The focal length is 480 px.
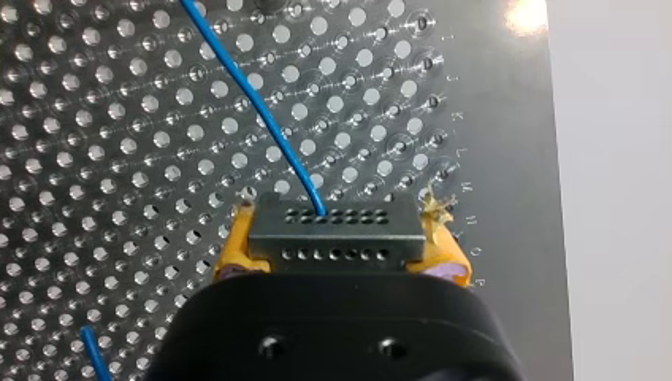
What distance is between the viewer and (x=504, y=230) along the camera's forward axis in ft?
1.001

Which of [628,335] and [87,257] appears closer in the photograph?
[87,257]

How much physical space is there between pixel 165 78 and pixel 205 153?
4.7 cm

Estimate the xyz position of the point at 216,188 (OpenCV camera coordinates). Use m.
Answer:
(-0.075, -0.010, 0.293)

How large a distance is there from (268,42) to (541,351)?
272mm

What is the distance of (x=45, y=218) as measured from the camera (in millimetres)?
291

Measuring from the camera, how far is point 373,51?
0.276 meters

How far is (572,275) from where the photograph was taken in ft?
1.063

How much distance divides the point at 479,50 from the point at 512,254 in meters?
0.130

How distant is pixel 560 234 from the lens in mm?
305

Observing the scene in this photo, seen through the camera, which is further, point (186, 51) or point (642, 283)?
point (642, 283)

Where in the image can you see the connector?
(333,230)

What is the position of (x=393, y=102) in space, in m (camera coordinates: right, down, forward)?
(0.033, -0.060, 0.284)

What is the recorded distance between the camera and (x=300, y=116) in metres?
0.291

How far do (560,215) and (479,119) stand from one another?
0.082m

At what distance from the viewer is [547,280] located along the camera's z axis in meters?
0.315

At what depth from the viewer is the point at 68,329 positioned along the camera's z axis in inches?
12.42

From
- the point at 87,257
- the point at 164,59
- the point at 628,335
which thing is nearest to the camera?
the point at 164,59
